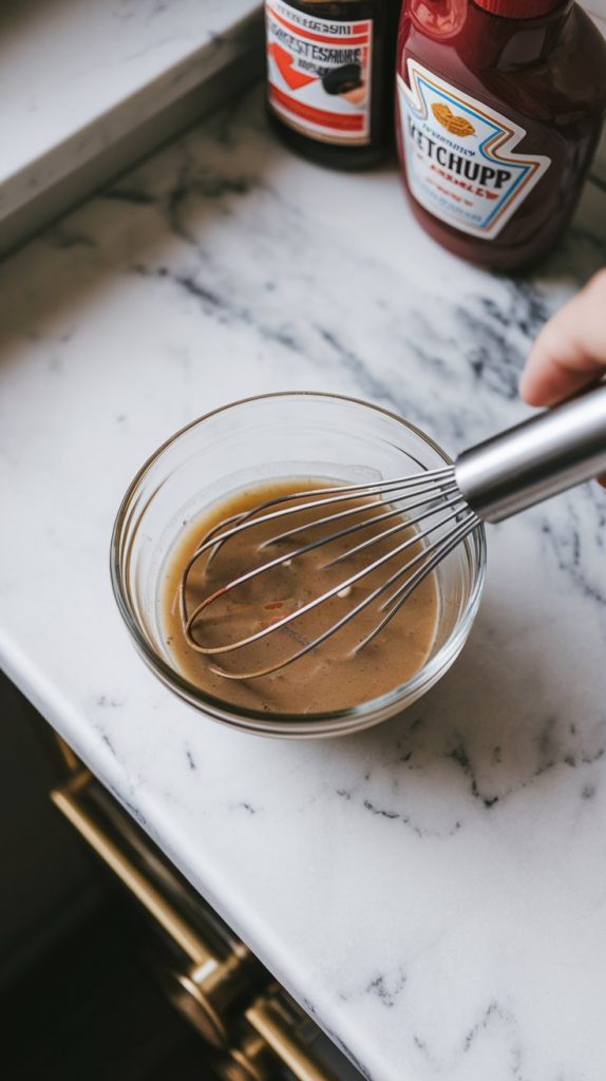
**In the real world, how wide is the glass mixing bowl @ column 258, row 460?**
I'd estimate 14.3 cm.

**what depth is the glass mixing bowl @ column 258, row 460 at**
Around 70.5 cm.

